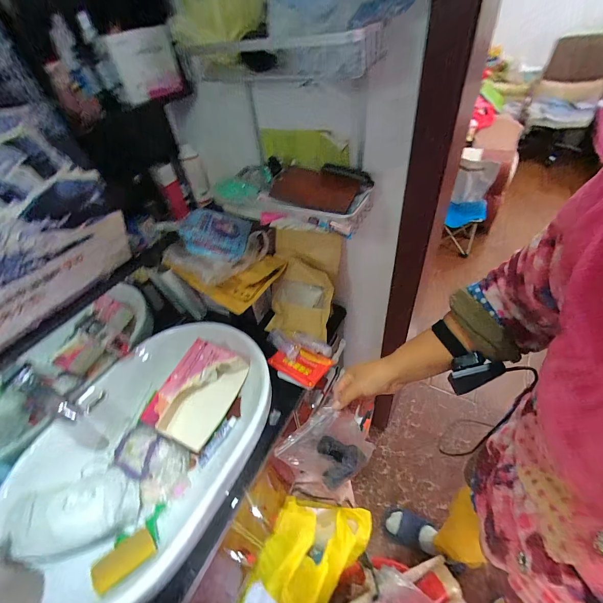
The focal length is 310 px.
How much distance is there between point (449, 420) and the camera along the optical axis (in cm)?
140.4

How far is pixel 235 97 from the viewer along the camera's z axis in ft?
2.151

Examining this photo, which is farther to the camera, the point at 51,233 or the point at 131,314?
the point at 131,314

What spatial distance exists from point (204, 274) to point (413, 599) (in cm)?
105.3

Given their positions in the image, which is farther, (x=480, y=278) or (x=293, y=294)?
(x=480, y=278)

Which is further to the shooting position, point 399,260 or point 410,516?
point 410,516

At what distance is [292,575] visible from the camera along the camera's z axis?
33.39 inches

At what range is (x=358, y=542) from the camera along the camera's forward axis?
35.89 inches

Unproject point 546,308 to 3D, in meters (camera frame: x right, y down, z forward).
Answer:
(0.268, 0.008, 0.337)

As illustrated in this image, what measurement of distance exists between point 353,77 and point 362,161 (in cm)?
19.8

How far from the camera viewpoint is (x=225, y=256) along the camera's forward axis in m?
0.757

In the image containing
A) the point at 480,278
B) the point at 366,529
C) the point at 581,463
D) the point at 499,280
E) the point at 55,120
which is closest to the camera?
the point at 581,463

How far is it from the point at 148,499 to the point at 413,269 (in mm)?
807

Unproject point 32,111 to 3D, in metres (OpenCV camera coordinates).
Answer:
(-0.398, -0.282, 0.456)

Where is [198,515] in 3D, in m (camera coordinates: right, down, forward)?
(-0.190, 0.394, 0.566)

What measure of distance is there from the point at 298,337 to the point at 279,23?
2.034ft

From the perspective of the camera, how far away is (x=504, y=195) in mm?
2282

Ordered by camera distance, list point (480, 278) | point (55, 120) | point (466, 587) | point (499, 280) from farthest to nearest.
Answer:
point (480, 278) → point (466, 587) → point (55, 120) → point (499, 280)

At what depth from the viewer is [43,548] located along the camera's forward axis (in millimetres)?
539

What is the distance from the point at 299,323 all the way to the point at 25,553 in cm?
67.9

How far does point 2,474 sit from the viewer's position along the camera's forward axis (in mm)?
601

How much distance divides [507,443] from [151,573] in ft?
1.946

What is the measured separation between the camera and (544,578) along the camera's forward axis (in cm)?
33.5
